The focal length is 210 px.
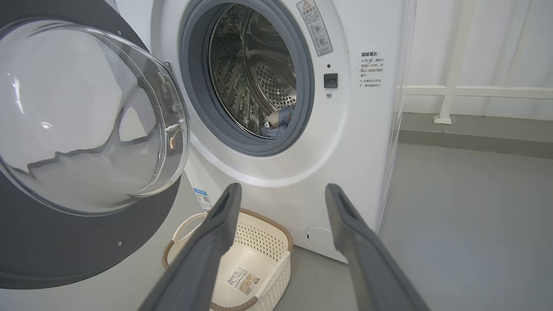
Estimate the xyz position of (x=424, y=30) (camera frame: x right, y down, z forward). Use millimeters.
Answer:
(477, -401, 672)

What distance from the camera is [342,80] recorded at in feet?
1.013

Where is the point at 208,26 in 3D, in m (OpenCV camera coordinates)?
(-0.142, -0.259, 0.428)

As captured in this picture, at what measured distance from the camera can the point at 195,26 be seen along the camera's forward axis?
0.404m

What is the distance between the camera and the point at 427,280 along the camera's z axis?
16.99 inches

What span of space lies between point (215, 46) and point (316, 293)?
0.607 m

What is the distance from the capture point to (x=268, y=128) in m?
0.631

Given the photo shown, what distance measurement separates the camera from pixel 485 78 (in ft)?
2.209

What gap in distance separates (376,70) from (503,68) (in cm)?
72.4

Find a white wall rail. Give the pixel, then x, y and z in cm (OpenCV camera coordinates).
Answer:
(453, 91), at (60.5, -21.1, 70.8)

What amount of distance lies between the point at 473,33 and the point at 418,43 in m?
0.152

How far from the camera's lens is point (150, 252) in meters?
0.636

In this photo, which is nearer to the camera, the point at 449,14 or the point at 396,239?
the point at 396,239

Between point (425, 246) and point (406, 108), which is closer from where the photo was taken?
point (425, 246)

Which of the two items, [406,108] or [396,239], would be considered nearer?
[396,239]

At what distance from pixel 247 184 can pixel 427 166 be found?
59.5 cm

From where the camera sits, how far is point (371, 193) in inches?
13.97

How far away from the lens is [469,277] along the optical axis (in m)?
0.422
